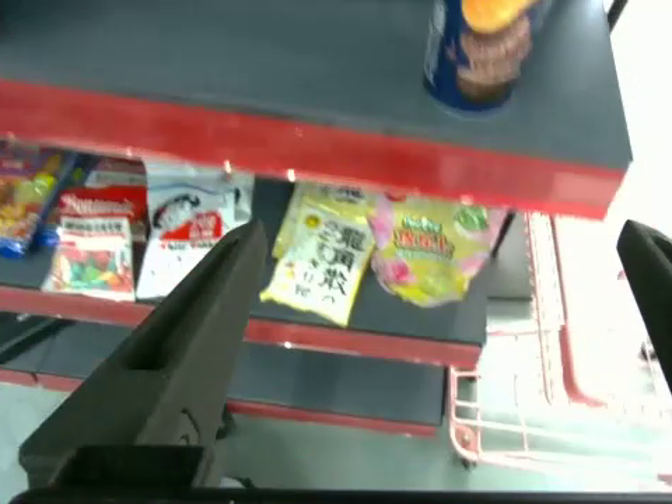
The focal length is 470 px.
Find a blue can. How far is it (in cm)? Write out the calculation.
Pixel: (472, 60)
Endpoints: (426, 55), (527, 55)
Apparent span = 527 - 426 = 101 px
Actual span ≈ 6.1 cm
Distance from the camera = focal length * actual span / apparent span = 470 * 6.1 / 101 = 28.4 cm
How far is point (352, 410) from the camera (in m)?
0.98
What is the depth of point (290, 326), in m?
0.67
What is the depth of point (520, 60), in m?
0.28
